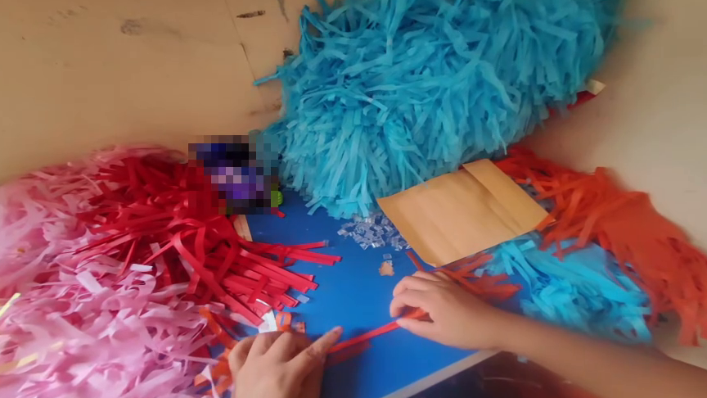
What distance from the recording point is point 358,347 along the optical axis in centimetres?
31.0

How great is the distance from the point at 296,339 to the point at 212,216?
26.2 centimetres

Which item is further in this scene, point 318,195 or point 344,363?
point 318,195

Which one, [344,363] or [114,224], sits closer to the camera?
[344,363]

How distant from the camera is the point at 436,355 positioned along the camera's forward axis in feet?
1.00

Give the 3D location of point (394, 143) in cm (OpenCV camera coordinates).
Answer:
(6.2, -11.4, 39.3)

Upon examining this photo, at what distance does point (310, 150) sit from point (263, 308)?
31.5cm

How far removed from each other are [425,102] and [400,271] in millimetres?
326

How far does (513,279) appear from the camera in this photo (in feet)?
1.20

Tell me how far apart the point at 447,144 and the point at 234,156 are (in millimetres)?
390

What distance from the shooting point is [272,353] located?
27.2cm

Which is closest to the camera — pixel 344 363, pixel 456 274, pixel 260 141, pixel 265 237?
pixel 344 363

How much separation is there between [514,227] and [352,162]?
284mm

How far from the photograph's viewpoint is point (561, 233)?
0.40 metres

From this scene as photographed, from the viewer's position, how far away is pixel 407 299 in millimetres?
306

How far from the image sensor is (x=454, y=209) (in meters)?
0.43

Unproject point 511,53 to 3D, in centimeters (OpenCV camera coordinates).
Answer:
(20.6, -25.2, 32.8)

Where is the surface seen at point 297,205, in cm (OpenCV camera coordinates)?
(-10.1, 1.4, 46.8)

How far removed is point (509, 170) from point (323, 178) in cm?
34.0

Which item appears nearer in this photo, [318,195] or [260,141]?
[318,195]

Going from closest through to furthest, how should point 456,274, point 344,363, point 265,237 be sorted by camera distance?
point 344,363 < point 456,274 < point 265,237

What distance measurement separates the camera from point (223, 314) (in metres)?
0.33

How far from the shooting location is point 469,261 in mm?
380
